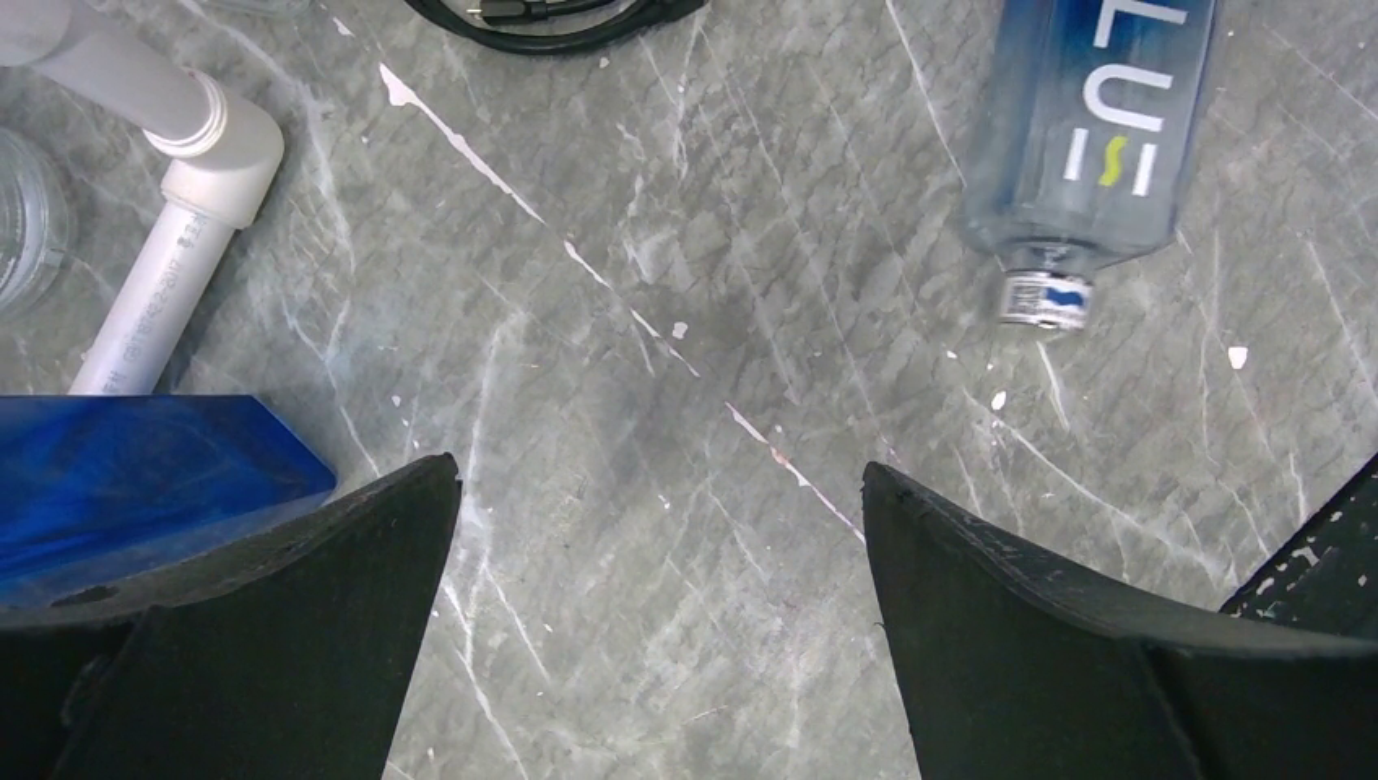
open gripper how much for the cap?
Around 24 mm.

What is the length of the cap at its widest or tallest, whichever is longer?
Around 36 mm.

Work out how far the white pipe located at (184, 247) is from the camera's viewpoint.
Around 282 mm.

